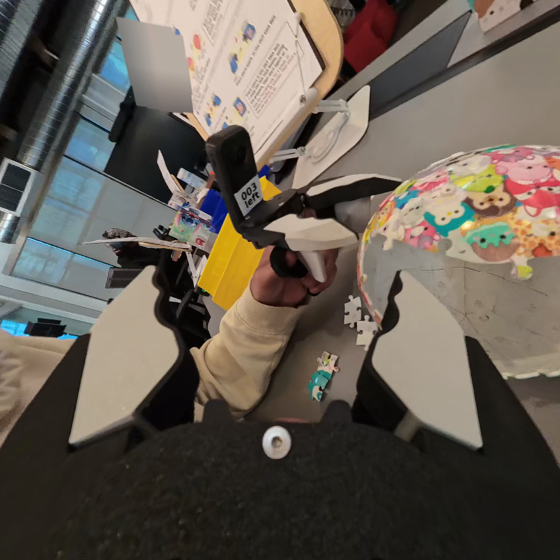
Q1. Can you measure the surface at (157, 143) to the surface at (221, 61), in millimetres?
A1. 3570

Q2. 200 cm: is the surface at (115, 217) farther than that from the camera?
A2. yes

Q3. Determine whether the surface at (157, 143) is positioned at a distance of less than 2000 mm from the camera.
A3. no

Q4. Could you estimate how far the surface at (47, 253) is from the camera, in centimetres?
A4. 418.6

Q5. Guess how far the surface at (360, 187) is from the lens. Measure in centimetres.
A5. 20.7

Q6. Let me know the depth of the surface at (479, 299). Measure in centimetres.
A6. 10.1

